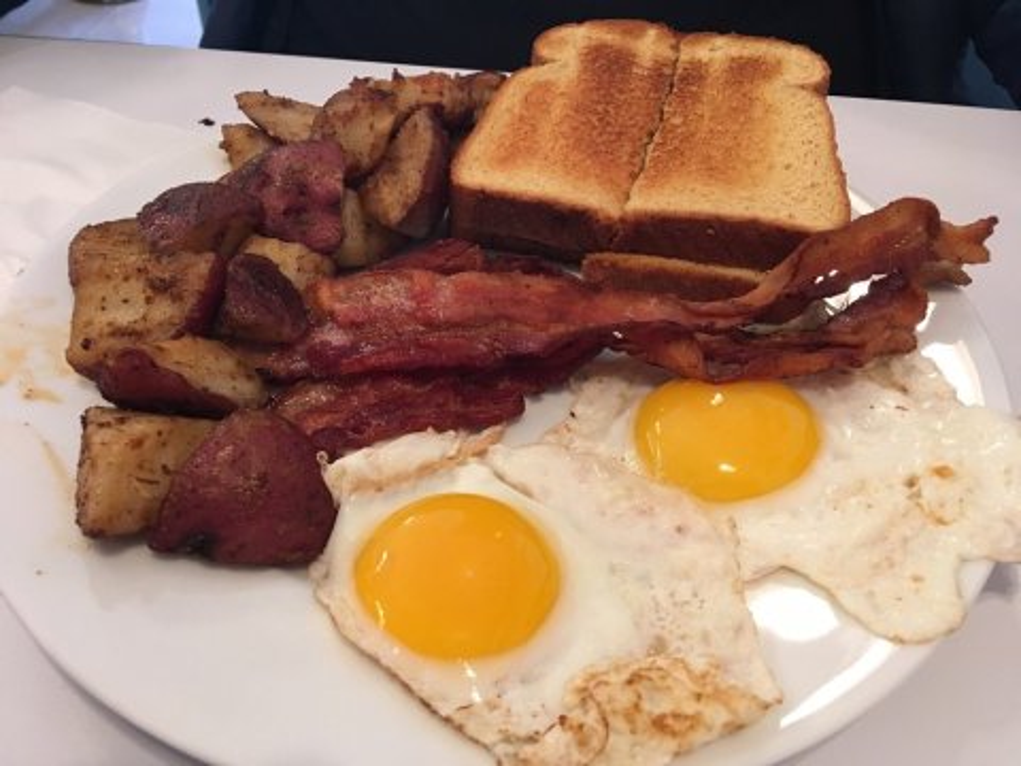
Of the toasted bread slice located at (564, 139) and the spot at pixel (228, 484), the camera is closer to the spot at pixel (228, 484).
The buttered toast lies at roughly 459 mm from the camera.
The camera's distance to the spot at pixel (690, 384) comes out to 382 mm.
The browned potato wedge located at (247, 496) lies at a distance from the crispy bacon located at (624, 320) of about 106 mm.
